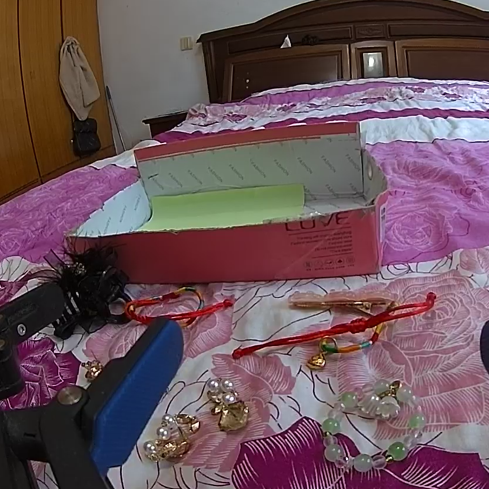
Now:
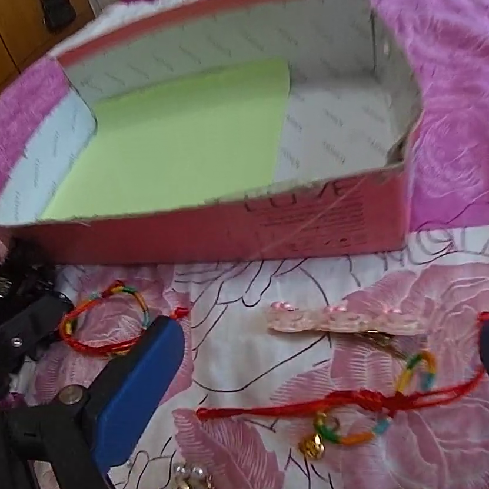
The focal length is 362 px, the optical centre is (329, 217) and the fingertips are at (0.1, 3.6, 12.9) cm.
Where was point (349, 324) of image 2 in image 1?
[342, 302]
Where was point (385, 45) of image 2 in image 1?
[369, 170]
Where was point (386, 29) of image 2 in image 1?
[370, 160]
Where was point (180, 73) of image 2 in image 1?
[226, 185]
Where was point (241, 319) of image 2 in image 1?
[271, 303]
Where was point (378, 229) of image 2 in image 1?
[361, 253]
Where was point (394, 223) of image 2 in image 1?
[371, 249]
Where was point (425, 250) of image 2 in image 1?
[391, 273]
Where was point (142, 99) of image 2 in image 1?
[194, 199]
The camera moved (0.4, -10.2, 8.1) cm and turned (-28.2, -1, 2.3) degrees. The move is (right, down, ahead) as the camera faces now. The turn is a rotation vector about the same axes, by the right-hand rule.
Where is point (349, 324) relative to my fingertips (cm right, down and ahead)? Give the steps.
Match in image 1: (342, 302)
Lens distortion: small
With the camera's turn undone = (342, 302) rotated by (28.2, 1, -2.3) degrees = (348, 119)
Shift in y = 119 − 324 = -205 px
Pixels from centre = 119 − 217 = -98 px
Depth = (focal length × move down − pixels from centre × move ahead) ÷ shift = (362 × (-10.2) − (-98) × 8.1) ÷ (-205) = (-3692.4 − (-793.8)) ÷ (-205) = -2898.6 ÷ (-205) = 14.1 cm
Right of the camera = (x − centre x) × depth ÷ focal length = (349 − 329) × 14.1 ÷ 362 = 0.8 cm
Down from the camera = (y − centre y) × depth ÷ focal length = (324 − 217) × 14.1 ÷ 362 = 4.2 cm
Offset = (right, down, depth) − fingertips = (0.8, 4.2, 14.1) − (0.1, 3.6, 12.9) = (0.7, 0.6, 1.2) cm
Would closing now pinch that exact spot? maybe
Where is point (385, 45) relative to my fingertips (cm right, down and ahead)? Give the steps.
Match in image 1: (369, 170)
Lens distortion: too large to triangulate
Depth ≈ 21.5 cm
Right of the camera ≈ 3.6 cm
Down from the camera ≈ -11.2 cm
Offset = (right, down, depth) − fingertips = (3.6, -11.2, 21.5) − (0.1, 3.6, 12.9) = (3.5, -14.8, 8.6) cm
Would closing now pinch that exact spot? no
